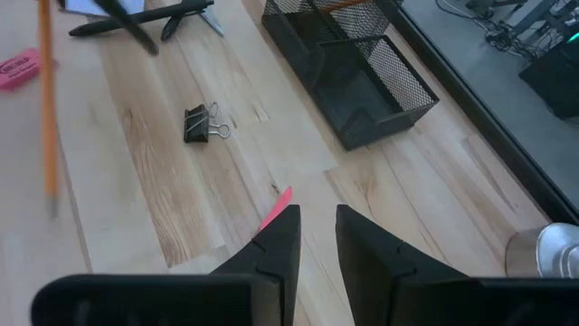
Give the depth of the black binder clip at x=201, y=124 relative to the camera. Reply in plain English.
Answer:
Maybe 26.0 centimeters.
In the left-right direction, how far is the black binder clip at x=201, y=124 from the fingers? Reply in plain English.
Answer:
Around 9.0 centimeters left.
